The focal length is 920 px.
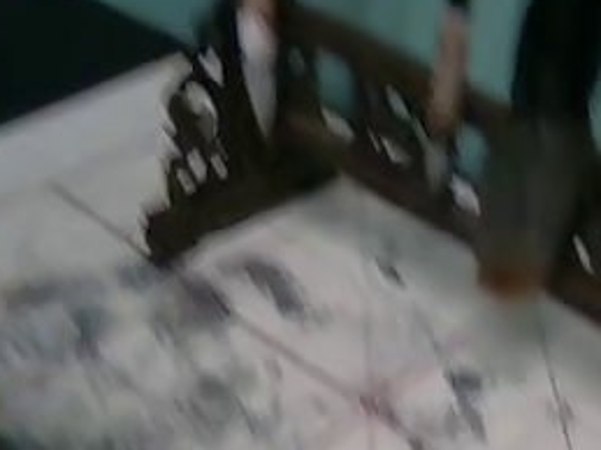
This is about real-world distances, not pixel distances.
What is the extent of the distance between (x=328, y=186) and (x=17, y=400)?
172 millimetres

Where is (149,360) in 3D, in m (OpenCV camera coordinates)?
(-0.055, 0.051, 0.347)

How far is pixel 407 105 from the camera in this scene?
31.8 centimetres

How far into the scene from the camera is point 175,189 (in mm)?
382

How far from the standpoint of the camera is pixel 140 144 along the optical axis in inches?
18.37

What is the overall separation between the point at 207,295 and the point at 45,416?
0.081m

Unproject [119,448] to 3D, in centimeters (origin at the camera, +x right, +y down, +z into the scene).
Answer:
(-6.0, 7.6, 31.3)

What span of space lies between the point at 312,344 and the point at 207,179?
0.276 ft

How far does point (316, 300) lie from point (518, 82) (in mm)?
153

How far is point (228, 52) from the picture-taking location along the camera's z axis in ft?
1.159

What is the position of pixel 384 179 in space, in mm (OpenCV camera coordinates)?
(31, -16, 337)

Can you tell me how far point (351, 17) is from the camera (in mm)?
467

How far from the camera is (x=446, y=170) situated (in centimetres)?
30.7

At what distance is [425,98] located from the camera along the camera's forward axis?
0.996ft

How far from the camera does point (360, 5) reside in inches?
18.12

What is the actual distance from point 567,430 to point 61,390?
0.594 ft

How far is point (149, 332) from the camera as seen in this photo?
14.13 inches

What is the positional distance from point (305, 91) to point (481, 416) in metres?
0.147
